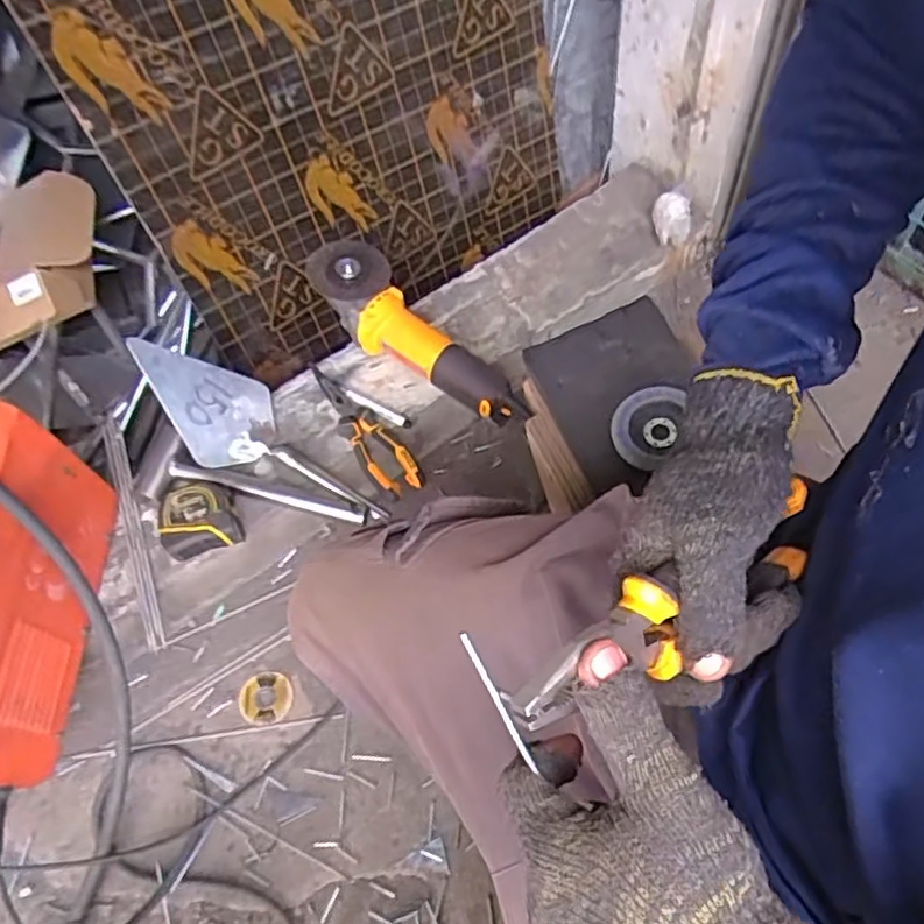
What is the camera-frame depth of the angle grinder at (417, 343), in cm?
88.8
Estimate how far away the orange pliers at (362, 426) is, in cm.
86.8
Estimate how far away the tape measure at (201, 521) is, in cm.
81.6
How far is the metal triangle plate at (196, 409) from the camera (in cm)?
84.6
